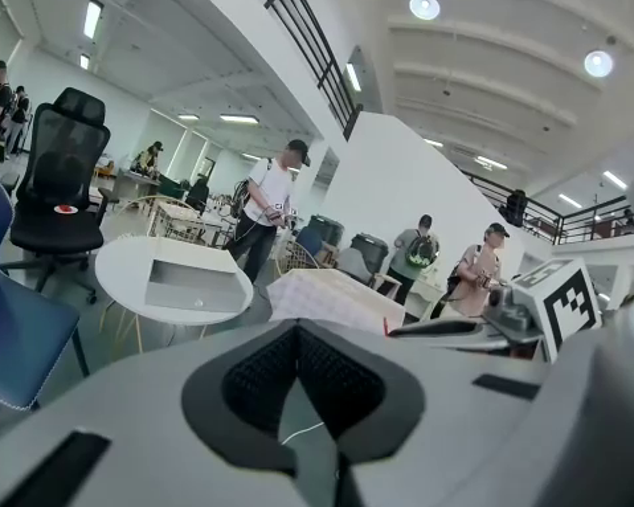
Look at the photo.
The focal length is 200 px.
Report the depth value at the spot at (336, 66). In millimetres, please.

Approx. 2657 millimetres.

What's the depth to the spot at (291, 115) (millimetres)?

Approx. 3134 millimetres.

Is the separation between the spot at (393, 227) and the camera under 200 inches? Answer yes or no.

Yes.

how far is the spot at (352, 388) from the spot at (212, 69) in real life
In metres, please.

Approx. 3.954 metres.

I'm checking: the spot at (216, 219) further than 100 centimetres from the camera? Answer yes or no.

Yes.

